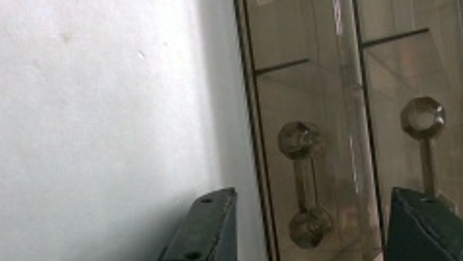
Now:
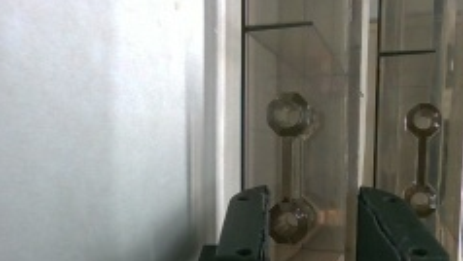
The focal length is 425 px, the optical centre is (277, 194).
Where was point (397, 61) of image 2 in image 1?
[381, 51]
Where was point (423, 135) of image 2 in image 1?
[424, 136]
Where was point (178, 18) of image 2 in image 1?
[70, 53]
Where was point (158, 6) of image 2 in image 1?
[32, 44]
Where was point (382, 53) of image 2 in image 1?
[364, 44]
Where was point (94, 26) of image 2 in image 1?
out of view
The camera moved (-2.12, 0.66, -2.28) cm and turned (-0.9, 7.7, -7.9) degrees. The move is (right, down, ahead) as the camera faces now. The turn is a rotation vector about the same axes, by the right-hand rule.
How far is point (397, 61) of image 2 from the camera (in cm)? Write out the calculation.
In image 1: (381, 51)
Lens distortion: small
Without the rotation = (381, 51) rotated by (0.9, -7.7, 7.9) degrees = (341, 59)
Disparity in x = 341 - 397 = -56 px
Pixels from centre = 341 - 277 = 64 px
Depth = (focal length * move right - pixels from centre * move ahead) / disparity = (425 * (-2.12) - 64 * (-2.28)) / (-56) = (-901 - (-145.92)) / (-56) = -755.08 / (-56) = 13.5 cm
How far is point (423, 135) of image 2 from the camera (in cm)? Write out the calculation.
In image 1: (424, 136)
Lens distortion: small
Without the rotation = (424, 136) rotated by (0.9, -7.7, 7.9) degrees = (370, 148)
Disparity in x = 370 - 423 = -53 px
Pixels from centre = 370 - 277 = 93 px
Depth = (focal length * move right - pixels from centre * move ahead) / disparity = (425 * (-2.12) - 93 * (-2.28)) / (-53) = (-901 - (-212.04)) / (-53) = -688.96 / (-53) = 13.0 cm
